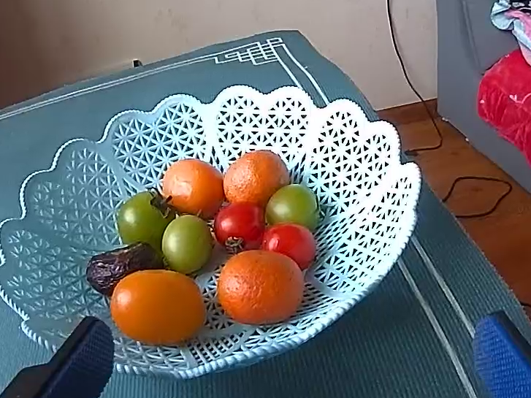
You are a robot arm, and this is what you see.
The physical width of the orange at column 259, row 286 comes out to 3.8 centimeters.
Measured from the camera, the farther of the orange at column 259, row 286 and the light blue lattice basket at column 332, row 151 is the light blue lattice basket.
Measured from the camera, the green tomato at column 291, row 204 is 24.5 centimeters away.
